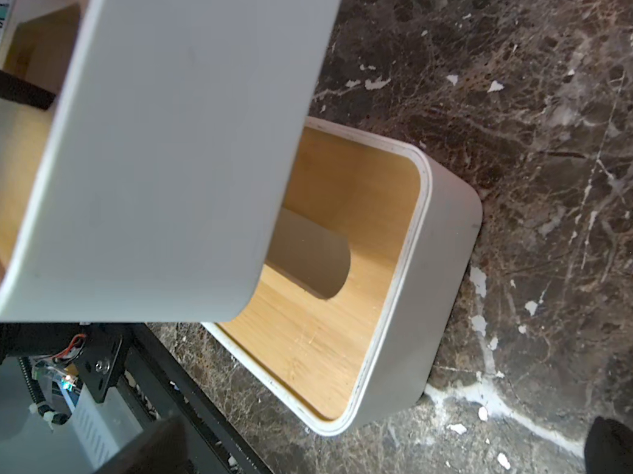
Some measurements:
- Please report the distance between the lens and the point at (x=308, y=290). Answer in centimetres. No need to be exact.
- 20 centimeters
- distance from camera to the point at (x=319, y=313) (centimetres)? No need to be exact.
- 20 centimeters
- What is the direct line distance between the point at (x=489, y=212) and the point at (x=308, y=290) (centimetres)? No need to be exact.
- 10 centimeters
- Which of the two, the point at (x=82, y=86) or the point at (x=536, y=94), is further from the camera?
- The point at (x=536, y=94)
- What is the depth value of the point at (x=534, y=230) (centimetres)? No need to be exact.
- 18 centimeters
- What is the distance between the camera and the point at (x=47, y=395) (centimetres)? No need to be exact.
- 50 centimeters
